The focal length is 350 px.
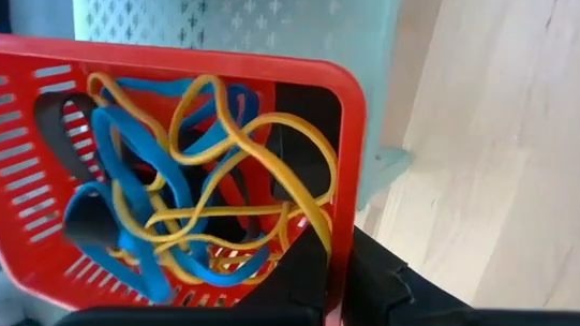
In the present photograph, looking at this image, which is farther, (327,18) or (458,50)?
(458,50)

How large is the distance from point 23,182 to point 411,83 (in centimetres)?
27.0

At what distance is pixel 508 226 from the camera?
267 mm

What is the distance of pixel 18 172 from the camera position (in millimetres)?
169

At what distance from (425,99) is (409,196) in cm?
8.4

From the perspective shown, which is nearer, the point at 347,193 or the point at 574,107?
the point at 347,193

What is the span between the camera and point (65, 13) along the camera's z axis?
5.925 feet

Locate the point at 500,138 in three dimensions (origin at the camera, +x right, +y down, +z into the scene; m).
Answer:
(0.161, -0.018, 0.262)

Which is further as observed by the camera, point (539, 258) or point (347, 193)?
point (539, 258)

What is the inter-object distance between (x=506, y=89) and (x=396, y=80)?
0.082m

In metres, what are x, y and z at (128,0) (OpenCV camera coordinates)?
(-0.099, -0.099, 0.217)

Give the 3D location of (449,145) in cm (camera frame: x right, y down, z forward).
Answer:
(13.0, -1.4, 28.0)

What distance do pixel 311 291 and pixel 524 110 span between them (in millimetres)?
261

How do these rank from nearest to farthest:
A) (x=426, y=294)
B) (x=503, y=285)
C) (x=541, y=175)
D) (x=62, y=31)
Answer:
(x=426, y=294) < (x=541, y=175) < (x=503, y=285) < (x=62, y=31)

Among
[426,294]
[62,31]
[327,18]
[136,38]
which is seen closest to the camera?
[426,294]

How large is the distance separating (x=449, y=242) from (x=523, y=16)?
0.591ft

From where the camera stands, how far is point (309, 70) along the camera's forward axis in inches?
2.85

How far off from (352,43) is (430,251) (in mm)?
218

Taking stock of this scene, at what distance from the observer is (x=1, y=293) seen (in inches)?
105.20

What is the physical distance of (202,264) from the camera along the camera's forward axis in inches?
5.84

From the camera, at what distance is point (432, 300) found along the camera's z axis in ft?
0.193

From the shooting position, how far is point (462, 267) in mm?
288

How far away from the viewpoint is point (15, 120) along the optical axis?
0.535 ft
